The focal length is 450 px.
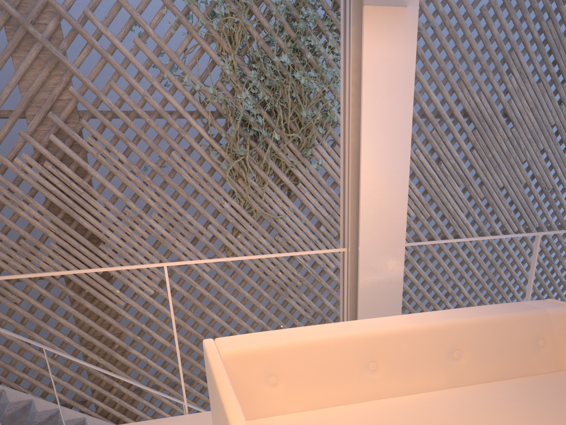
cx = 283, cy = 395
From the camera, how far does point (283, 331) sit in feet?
3.60

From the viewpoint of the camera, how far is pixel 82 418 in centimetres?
277

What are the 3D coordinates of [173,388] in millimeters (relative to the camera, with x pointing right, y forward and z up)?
(-739, 3062, 50)

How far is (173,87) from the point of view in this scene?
94.8 inches

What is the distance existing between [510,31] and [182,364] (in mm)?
2966

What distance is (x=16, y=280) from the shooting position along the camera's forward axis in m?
2.48

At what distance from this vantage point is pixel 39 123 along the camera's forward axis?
2.27 meters

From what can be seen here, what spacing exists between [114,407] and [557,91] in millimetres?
3727

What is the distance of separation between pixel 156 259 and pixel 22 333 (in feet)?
6.76

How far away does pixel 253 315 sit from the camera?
9.72 ft

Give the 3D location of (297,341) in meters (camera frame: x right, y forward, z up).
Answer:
(0.03, 1.03, 0.12)

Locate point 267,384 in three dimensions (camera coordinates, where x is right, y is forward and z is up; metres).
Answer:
(-0.04, 1.02, 0.03)

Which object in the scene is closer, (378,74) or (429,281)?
(378,74)

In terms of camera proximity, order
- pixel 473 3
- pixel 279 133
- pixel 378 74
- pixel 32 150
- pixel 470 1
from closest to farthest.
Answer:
pixel 378 74 → pixel 279 133 → pixel 473 3 → pixel 32 150 → pixel 470 1

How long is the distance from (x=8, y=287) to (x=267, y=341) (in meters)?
2.05

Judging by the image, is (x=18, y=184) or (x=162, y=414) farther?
(x=162, y=414)

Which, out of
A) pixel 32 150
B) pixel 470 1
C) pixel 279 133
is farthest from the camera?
pixel 470 1

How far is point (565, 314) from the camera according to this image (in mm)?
1170

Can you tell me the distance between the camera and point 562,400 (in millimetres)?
989

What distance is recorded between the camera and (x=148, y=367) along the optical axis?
114 inches

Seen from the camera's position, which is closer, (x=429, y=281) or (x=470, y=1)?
(x=429, y=281)

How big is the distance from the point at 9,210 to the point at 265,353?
11.9ft

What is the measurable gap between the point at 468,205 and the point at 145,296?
233 cm
